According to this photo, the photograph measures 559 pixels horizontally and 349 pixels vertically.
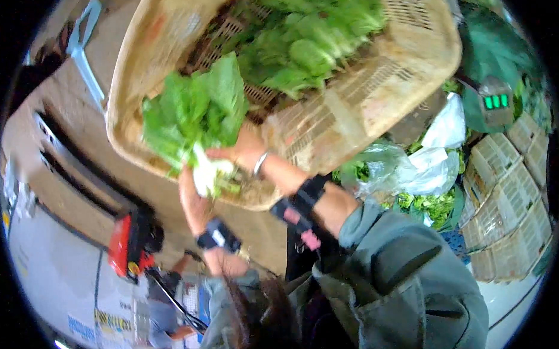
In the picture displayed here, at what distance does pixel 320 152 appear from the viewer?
1.386 feet

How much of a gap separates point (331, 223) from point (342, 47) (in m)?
0.44

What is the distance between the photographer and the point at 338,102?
0.44 m

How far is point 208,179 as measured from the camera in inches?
11.17

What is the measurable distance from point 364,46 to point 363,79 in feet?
0.37

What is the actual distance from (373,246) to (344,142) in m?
0.24

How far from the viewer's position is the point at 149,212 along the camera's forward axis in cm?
103.0

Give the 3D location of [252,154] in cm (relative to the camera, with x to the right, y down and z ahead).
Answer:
(-4.2, -3.2, 28.9)

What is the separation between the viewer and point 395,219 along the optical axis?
0.714 feet

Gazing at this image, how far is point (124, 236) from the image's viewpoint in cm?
84.6

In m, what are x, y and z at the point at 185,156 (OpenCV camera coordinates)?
(-0.149, -0.029, 0.263)

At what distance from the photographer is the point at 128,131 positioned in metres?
0.30

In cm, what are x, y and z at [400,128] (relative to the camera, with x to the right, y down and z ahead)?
(53.1, -20.1, 66.2)

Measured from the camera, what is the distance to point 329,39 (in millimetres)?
366

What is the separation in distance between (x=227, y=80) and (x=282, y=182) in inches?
7.96

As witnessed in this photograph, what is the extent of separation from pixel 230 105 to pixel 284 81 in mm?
247

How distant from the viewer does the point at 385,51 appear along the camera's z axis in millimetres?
342

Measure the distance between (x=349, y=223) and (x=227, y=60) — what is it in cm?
35.1
